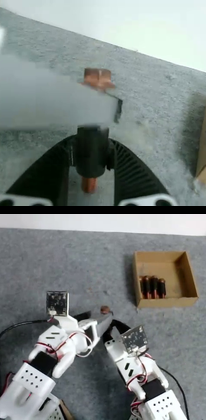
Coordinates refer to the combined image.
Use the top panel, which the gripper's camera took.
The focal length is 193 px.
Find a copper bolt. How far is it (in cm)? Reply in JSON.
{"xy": [97, 77], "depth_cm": 9.6}
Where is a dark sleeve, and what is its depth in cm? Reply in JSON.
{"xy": [91, 141], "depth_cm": 11.0}
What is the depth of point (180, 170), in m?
0.233
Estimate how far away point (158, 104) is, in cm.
33.4
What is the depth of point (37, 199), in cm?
7.1
